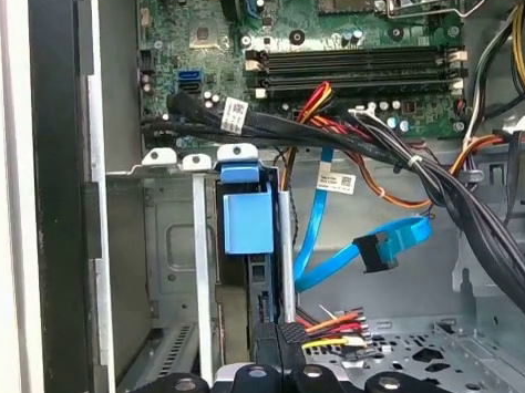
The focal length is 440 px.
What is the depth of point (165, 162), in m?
0.190
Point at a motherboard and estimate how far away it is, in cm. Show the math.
Position in the image: (267, 0)
Edge pixels: (139, 21), (461, 21)
Size in pixels = 461 - 139 = 322 px
Actual size ≈ 24.2 cm
Depth = focal length · actual size / size in pixels = 440 · 24.2 / 322 = 33.1 cm
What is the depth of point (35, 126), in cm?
17.6
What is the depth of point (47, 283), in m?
0.175
